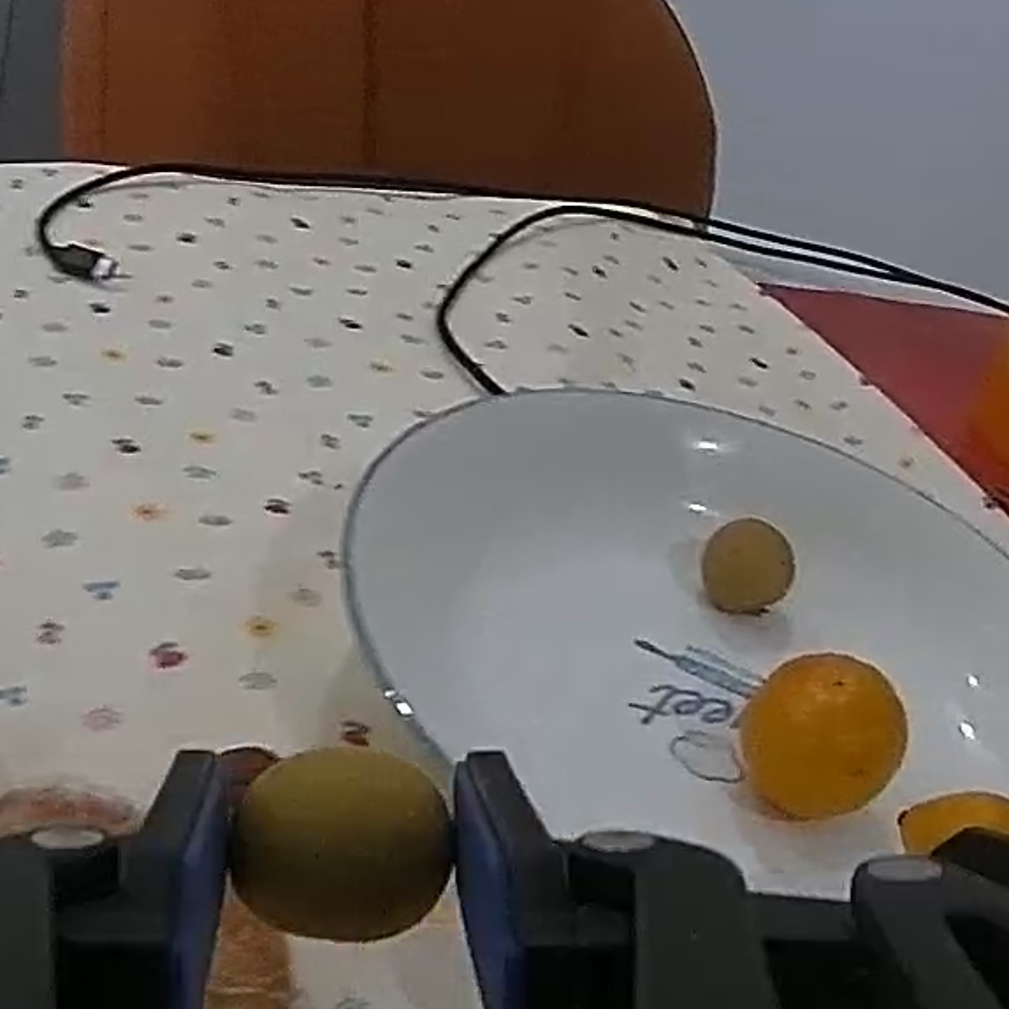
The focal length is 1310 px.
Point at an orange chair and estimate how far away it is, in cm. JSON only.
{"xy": [378, 2], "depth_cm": 72.5}
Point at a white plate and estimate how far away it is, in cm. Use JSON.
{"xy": [505, 514], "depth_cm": 33.4}
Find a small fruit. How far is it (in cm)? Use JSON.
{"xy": [749, 566], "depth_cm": 33.8}
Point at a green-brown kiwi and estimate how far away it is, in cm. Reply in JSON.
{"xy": [338, 844], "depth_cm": 13.0}
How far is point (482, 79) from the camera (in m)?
0.76
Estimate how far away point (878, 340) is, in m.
0.57
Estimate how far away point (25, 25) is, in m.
1.58
